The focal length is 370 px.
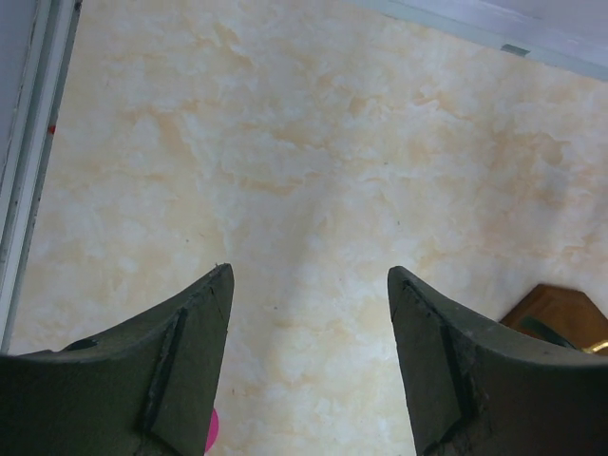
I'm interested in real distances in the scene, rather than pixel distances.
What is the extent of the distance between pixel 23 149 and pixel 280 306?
0.277 m

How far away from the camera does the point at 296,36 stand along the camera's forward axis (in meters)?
0.342

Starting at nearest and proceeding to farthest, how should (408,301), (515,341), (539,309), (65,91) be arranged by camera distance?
(515,341)
(408,301)
(65,91)
(539,309)

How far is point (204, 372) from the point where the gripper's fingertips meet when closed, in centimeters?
5.5

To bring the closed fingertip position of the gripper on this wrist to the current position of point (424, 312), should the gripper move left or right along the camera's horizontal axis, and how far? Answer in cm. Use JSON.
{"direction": "right", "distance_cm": 3.1}

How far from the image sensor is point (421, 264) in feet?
1.196

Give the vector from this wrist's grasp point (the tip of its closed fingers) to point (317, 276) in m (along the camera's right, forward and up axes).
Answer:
(0.008, 0.209, -0.027)

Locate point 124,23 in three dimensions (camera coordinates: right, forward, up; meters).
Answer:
(-0.166, 0.330, 0.185)

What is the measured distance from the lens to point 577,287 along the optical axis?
37.8 cm

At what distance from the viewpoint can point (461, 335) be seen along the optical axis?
0.263 feet

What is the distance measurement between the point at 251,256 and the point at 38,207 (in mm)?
199

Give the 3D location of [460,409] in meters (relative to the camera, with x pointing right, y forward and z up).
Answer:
(0.032, 0.077, -0.038)

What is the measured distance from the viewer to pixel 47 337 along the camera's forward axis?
0.343 m

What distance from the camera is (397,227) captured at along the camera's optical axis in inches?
14.20

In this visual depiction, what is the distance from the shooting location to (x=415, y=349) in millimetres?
110

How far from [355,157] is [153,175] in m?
0.189

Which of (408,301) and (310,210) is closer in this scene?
(408,301)

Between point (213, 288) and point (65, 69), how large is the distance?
0.331m

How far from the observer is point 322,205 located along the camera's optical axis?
35.4 centimetres

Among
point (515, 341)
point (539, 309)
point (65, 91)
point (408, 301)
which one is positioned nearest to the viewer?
point (515, 341)

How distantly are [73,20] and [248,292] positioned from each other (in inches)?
11.66

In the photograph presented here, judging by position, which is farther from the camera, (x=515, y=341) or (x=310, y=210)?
(x=310, y=210)

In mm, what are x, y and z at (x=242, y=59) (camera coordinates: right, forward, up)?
(-61, 340, 156)

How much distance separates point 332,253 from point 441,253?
0.109 meters

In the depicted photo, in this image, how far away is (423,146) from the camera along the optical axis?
35.7 centimetres

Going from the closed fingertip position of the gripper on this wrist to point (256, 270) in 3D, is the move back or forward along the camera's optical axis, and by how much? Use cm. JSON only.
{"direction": "forward", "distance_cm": 20.4}
